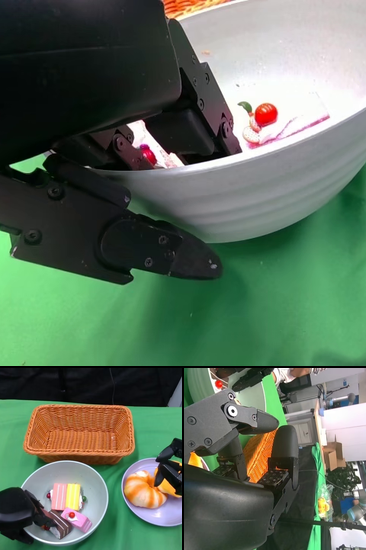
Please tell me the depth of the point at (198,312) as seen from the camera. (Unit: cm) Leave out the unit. 16.5
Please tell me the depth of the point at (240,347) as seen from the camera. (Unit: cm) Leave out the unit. 14.6
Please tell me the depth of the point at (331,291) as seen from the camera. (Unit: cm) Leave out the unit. 15.2
